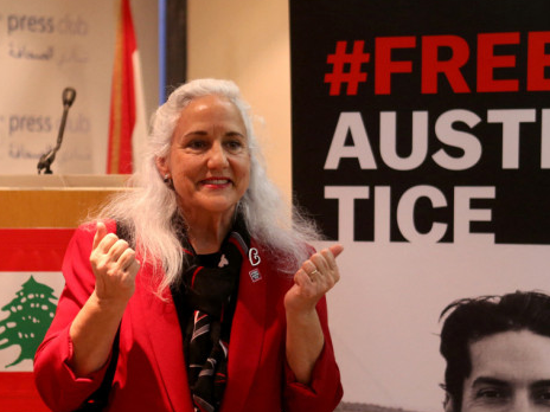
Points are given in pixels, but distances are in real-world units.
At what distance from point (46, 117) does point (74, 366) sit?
9.33ft

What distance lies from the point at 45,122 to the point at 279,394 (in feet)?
9.39

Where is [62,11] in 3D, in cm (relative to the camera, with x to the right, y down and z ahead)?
(-107, -98, 416)

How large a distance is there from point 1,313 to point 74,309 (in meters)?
0.70

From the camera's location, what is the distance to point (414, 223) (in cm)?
223

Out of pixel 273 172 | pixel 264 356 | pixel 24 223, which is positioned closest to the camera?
pixel 264 356

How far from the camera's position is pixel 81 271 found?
5.18ft

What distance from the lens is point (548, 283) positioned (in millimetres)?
2190

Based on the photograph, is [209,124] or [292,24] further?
[292,24]

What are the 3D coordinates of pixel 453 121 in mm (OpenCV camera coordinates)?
(473, -224, 2208)

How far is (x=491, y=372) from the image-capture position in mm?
2182

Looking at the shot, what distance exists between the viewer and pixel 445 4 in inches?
87.6

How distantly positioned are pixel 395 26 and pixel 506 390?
1.01 m

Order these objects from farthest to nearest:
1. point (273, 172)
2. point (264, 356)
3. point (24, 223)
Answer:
point (273, 172) > point (24, 223) > point (264, 356)

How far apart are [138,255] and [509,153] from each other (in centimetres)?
109

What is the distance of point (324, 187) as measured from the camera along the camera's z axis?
2.26m

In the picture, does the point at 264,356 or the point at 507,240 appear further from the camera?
the point at 507,240

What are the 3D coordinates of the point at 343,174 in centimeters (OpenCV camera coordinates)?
(19, -8, 225)

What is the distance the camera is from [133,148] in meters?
3.93

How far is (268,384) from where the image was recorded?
1.58 m

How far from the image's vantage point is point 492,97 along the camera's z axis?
219 centimetres

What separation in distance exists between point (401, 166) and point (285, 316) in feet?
2.46

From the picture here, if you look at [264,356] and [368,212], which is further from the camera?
[368,212]
